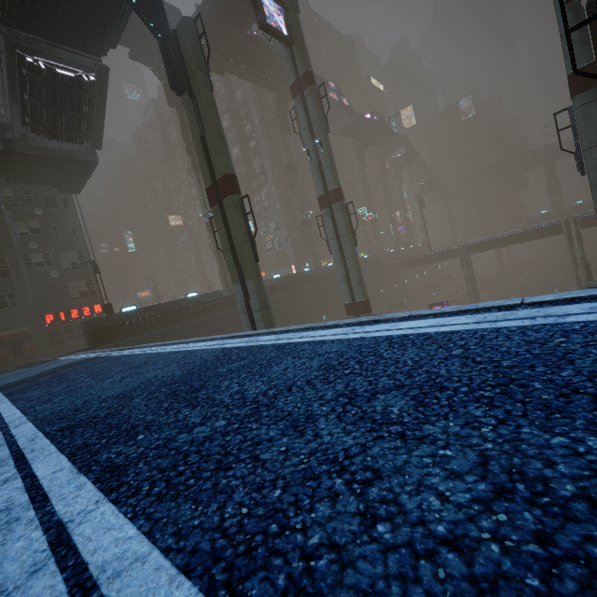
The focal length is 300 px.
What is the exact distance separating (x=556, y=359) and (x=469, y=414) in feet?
2.66

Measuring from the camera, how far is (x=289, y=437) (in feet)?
5.58

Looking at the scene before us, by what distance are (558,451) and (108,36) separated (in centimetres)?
2541

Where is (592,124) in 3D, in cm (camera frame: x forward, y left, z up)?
(1394, -1374, 812)

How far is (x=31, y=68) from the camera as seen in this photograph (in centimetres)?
1655

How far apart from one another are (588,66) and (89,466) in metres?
22.1

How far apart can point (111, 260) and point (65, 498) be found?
289ft

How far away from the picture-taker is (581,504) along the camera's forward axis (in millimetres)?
881

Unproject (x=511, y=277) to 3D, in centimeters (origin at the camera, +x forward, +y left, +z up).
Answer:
(7450, -5320, 524)

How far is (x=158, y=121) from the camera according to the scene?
68.7m

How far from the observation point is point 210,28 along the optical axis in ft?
104

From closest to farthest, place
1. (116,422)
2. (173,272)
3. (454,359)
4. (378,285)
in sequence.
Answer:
(454,359), (116,422), (378,285), (173,272)

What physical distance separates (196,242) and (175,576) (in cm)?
7555

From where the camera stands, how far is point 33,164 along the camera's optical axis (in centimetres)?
2203

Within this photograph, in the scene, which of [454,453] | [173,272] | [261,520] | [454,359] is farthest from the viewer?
[173,272]

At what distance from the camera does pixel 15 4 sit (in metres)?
14.4

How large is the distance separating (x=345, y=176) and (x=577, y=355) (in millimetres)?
74750

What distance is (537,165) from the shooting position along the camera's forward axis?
76.7 m

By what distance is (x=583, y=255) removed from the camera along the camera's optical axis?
40250 millimetres

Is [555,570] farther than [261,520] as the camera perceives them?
No

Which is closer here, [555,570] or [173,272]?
[555,570]

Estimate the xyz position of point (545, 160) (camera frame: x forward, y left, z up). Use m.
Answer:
(73.81, -61.01, 34.02)

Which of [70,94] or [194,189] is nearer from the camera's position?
[70,94]
